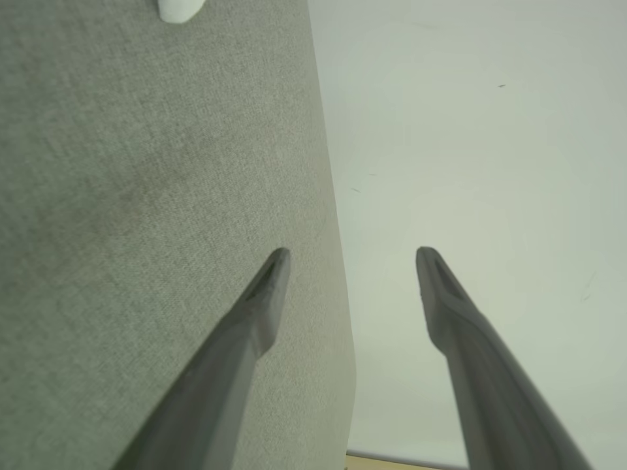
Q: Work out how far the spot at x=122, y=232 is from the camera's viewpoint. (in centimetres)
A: The z-distance from the camera to the spot at x=122, y=232 is 12.6 centimetres.
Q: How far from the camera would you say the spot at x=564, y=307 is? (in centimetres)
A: The depth of the spot at x=564, y=307 is 56.3 centimetres.
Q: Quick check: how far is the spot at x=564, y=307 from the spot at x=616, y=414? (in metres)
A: Measured in 3D, the distance from the spot at x=564, y=307 to the spot at x=616, y=414 is 0.364 metres.
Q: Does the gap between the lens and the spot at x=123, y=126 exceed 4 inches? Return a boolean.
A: true
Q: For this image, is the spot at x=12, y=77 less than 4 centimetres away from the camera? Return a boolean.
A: false
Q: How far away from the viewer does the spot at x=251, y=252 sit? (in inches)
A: Seen from the camera, the spot at x=251, y=252 lies at a depth of 8.3 inches.
